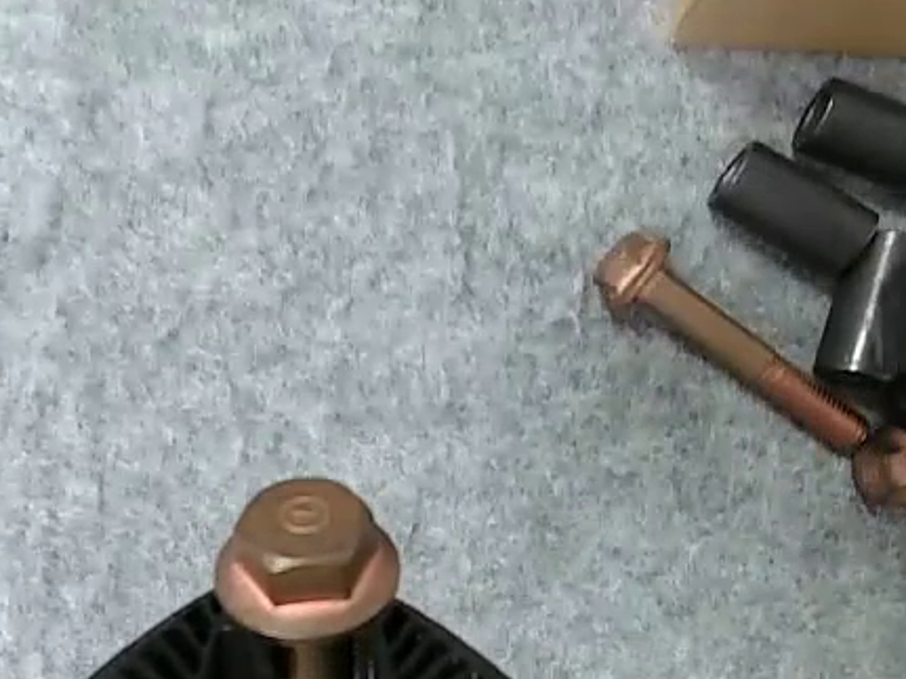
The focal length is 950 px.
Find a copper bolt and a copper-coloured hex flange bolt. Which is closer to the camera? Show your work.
Copper bolt: pixel (635, 274), depth ≈ 21.8 cm
Copper-coloured hex flange bolt: pixel (307, 566), depth ≈ 11.2 cm
Depths: 11.2 < 21.8
Answer: copper-coloured hex flange bolt
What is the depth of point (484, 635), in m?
0.233
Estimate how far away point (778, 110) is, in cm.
23.2
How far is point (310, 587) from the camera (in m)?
0.113
